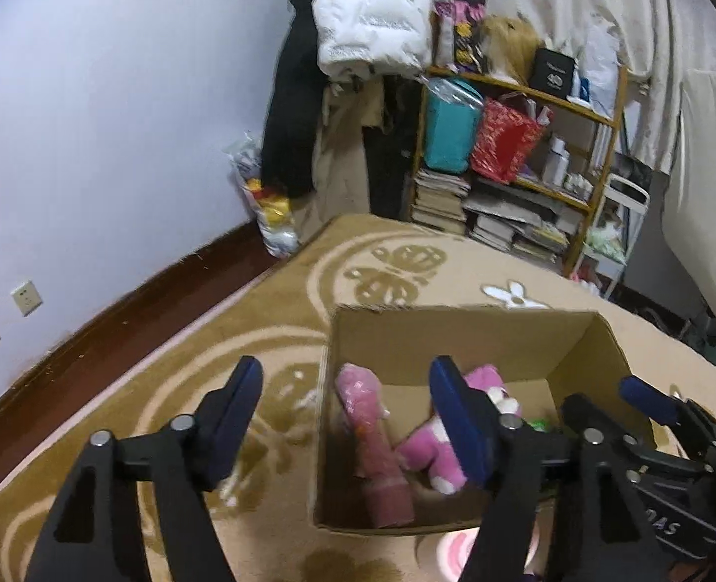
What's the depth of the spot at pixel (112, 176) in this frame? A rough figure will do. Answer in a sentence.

The estimated depth of the spot at pixel (112, 176) from the camera is 0.64 m.

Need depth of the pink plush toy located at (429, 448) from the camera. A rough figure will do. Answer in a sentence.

The distance between the lens and the pink plush toy located at (429, 448) is 0.21 m.

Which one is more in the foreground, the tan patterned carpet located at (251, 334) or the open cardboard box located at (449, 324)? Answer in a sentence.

The nearer to the camera, of the tan patterned carpet located at (251, 334) and the open cardboard box located at (449, 324), is the open cardboard box.

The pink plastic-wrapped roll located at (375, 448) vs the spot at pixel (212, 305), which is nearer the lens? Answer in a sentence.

Checking the pink plastic-wrapped roll located at (375, 448) against the spot at pixel (212, 305), the one with less depth is the pink plastic-wrapped roll located at (375, 448).

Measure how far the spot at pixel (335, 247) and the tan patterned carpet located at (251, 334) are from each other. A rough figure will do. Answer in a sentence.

The distance of the spot at pixel (335, 247) from the tan patterned carpet located at (251, 334) is about 0.23 m.

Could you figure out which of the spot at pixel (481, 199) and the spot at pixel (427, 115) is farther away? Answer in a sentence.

Comparing the spot at pixel (481, 199) with the spot at pixel (427, 115), the object at greater depth is the spot at pixel (481, 199).

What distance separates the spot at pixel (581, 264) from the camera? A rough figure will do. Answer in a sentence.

The spot at pixel (581, 264) appears at a camera distance of 0.95 m.

